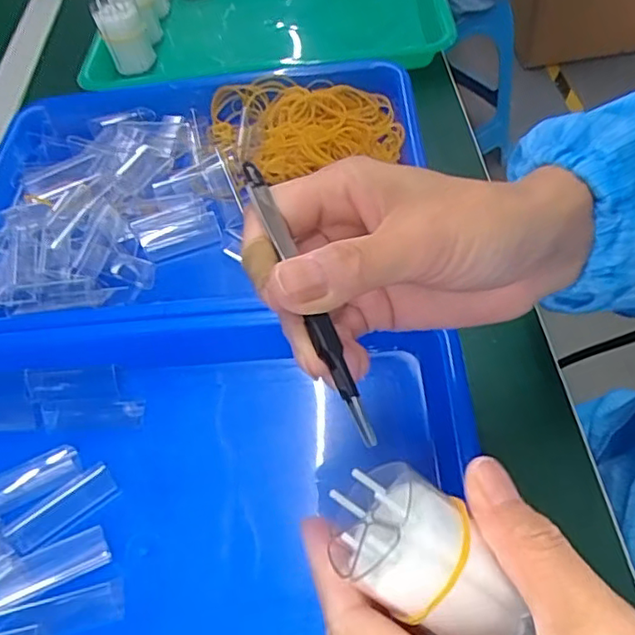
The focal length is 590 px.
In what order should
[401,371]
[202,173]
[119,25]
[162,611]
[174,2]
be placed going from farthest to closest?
[174,2] → [119,25] → [202,173] → [401,371] → [162,611]

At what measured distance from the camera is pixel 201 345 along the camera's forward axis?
1.137 feet

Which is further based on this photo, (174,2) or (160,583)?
(174,2)

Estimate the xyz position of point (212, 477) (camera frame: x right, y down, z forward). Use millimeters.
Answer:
(-55, 84, 311)

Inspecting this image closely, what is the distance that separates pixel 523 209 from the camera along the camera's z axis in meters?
0.229

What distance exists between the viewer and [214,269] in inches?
15.90

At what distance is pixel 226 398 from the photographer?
1.113 ft

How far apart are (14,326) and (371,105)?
1.023 ft

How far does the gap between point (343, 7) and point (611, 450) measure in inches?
23.42

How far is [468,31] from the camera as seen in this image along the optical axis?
3.933 ft

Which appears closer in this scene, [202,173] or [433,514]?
[433,514]

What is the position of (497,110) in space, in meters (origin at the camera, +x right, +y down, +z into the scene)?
(0.436, -0.500, 1.432)

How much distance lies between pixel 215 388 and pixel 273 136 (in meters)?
0.216

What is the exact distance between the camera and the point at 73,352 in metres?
0.345

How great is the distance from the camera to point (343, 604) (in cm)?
18.4

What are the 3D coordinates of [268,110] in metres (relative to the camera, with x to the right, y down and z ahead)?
(-0.040, -0.170, 0.484)

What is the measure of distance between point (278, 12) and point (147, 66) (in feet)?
0.685

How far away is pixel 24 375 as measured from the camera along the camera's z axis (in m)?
0.346

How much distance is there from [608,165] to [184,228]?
27.0cm

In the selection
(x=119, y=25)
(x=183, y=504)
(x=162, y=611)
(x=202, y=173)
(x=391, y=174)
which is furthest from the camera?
(x=119, y=25)

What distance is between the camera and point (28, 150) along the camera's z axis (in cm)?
47.6

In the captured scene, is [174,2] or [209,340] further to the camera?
[174,2]

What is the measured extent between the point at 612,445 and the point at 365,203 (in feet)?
0.919
